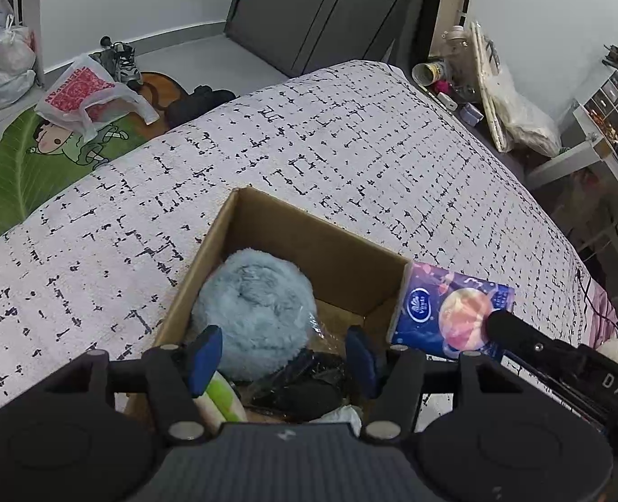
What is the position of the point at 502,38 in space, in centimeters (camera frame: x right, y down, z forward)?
(63.0, -66.9, 77.9)

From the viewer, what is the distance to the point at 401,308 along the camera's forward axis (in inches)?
7.32

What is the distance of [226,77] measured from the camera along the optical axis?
1178mm

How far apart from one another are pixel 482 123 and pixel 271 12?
103.0cm

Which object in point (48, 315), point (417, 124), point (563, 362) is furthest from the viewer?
point (417, 124)

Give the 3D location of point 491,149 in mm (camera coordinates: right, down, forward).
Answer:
(440, -241, 693)

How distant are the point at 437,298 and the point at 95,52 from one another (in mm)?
1287

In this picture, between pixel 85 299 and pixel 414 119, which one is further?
pixel 414 119

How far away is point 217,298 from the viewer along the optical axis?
200 mm

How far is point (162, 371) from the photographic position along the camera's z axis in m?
0.081

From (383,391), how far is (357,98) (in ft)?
1.670

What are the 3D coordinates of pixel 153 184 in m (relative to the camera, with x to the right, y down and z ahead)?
(-0.146, -0.064, 0.289)

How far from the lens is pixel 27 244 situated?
20.8 centimetres

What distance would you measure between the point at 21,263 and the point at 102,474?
0.833ft

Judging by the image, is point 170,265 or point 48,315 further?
point 170,265

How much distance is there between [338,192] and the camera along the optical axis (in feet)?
1.244

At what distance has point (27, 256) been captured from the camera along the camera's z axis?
0.665ft

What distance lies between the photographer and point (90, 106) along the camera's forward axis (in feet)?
2.420

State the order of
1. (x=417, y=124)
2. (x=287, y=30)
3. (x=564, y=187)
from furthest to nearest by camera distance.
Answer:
(x=287, y=30)
(x=564, y=187)
(x=417, y=124)

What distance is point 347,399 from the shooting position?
0.225 m

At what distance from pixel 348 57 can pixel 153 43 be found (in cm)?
79.2

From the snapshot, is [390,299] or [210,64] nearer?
[390,299]

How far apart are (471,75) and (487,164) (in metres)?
0.322
